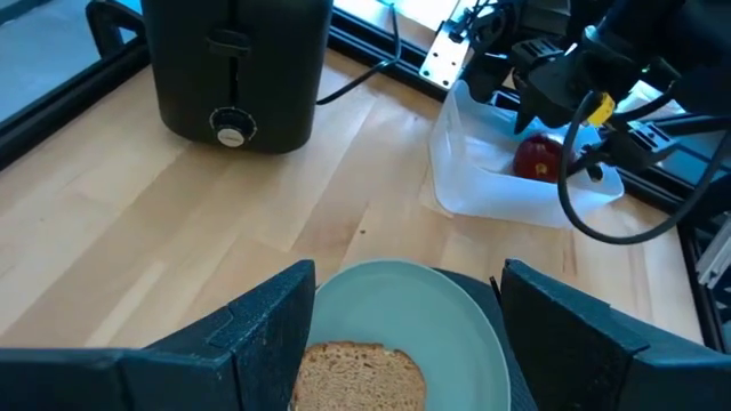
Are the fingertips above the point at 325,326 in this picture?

yes

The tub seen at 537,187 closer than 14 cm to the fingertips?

no

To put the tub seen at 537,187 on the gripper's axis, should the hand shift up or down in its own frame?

down

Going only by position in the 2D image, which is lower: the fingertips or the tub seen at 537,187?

the fingertips

